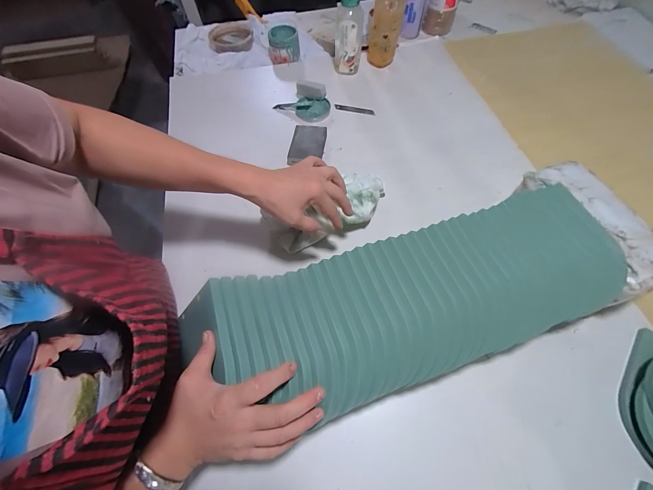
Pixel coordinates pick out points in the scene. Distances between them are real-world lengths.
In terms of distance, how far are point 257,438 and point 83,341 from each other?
181mm

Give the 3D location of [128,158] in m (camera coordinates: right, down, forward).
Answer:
(-0.227, -0.099, 0.322)

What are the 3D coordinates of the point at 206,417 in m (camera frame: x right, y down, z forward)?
(-0.117, 0.169, 0.275)

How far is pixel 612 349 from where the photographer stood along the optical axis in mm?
408

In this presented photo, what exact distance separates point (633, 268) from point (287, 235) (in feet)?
1.618

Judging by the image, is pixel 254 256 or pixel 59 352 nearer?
pixel 59 352

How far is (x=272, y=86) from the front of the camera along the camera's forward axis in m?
0.703

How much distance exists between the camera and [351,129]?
641mm

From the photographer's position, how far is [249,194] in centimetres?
35.5

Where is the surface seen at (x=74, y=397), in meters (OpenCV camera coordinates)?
(-0.186, 0.113, 0.208)

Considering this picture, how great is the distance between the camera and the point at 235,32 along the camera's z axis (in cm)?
82.3

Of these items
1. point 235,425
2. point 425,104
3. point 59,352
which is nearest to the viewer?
point 59,352

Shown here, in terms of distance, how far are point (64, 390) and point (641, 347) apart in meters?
0.671

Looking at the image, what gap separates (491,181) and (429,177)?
120 mm

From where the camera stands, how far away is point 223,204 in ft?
1.819

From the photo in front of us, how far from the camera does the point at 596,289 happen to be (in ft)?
1.180

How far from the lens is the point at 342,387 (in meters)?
0.310

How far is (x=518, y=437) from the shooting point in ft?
1.236

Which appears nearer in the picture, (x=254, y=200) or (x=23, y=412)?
(x=23, y=412)

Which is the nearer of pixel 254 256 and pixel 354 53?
pixel 254 256

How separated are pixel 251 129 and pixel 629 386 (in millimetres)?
838

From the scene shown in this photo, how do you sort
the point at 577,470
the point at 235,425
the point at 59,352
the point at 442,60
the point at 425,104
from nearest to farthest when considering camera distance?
the point at 59,352 → the point at 235,425 → the point at 577,470 → the point at 425,104 → the point at 442,60

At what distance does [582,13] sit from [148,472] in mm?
1409
